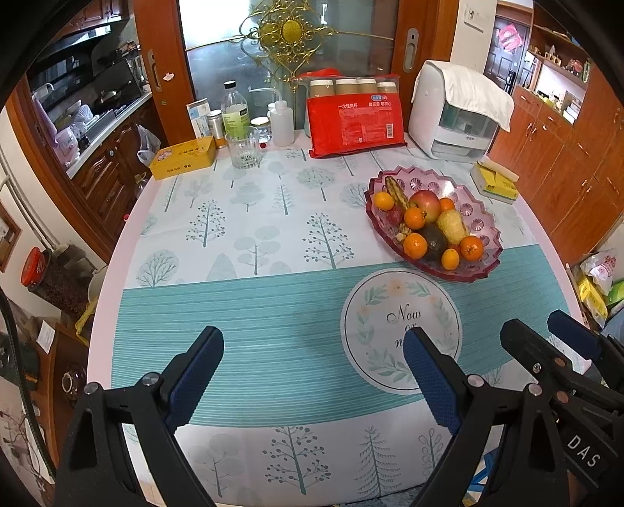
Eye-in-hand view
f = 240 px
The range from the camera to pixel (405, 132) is 67.4 centimeters.
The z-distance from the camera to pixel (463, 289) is 36.7 centimeters.
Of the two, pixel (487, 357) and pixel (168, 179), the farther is pixel (168, 179).
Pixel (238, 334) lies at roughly 32.9 centimeters from the camera.
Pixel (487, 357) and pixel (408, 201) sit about 32.7 centimeters from each other.
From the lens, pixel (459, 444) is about 4.1 centimeters away.
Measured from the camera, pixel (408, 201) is 43.0 centimeters away.
